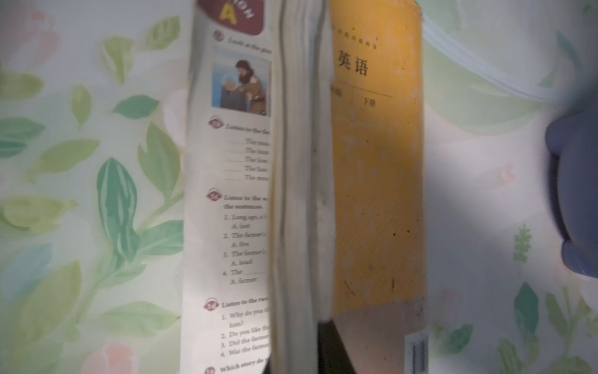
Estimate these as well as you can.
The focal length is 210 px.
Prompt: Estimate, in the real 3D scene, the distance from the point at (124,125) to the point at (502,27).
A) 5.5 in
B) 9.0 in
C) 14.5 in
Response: C

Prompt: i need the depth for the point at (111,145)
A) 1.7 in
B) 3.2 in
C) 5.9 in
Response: C

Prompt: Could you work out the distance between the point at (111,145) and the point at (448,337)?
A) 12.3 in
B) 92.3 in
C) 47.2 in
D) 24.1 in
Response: A

